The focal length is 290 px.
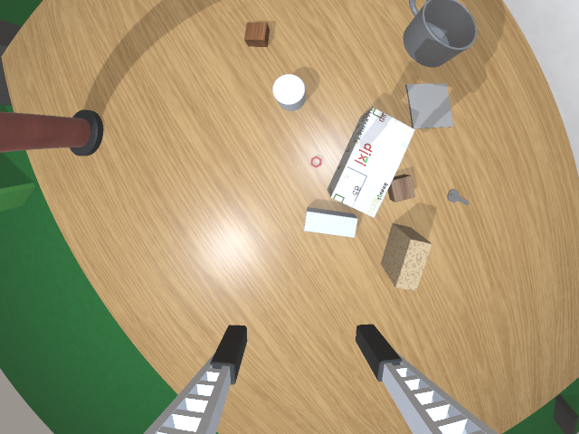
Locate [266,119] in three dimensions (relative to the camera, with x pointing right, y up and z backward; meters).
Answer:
(-0.036, 0.150, -0.433)

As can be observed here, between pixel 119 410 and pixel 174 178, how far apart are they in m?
2.48

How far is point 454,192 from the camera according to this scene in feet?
1.41

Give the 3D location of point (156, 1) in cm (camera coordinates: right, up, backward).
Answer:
(-24.5, 39.9, -39.6)

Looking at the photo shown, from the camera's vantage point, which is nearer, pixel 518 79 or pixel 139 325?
pixel 518 79

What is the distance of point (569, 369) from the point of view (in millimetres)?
495

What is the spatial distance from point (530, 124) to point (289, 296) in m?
0.55

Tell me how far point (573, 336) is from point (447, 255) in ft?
1.83

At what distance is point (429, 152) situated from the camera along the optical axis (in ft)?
1.39

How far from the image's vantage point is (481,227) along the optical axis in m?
0.44

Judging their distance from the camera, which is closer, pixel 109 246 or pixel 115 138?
pixel 115 138

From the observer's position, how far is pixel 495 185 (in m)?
0.42

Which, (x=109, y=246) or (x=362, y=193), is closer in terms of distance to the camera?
(x=362, y=193)

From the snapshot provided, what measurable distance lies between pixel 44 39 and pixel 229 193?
609mm

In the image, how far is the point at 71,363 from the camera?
1718 mm

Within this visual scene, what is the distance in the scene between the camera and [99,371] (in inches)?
66.45

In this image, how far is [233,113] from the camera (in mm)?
434
